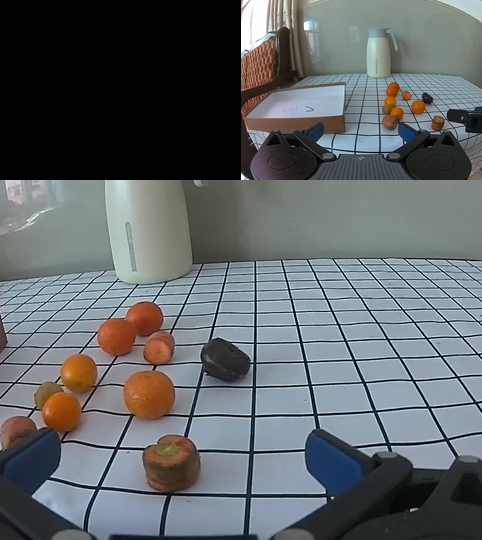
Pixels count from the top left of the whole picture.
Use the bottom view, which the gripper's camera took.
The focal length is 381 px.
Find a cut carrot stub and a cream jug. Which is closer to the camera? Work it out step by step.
Cut carrot stub: pixel (172, 463), depth ≈ 21.3 cm
Cream jug: pixel (148, 202), depth ≈ 55.3 cm
Comparison: 21.3 < 55.3
Closer: cut carrot stub
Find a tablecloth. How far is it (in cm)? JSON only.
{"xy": [397, 354], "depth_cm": 32.8}
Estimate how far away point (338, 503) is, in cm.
6.6
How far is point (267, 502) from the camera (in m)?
0.20
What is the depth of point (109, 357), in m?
0.39
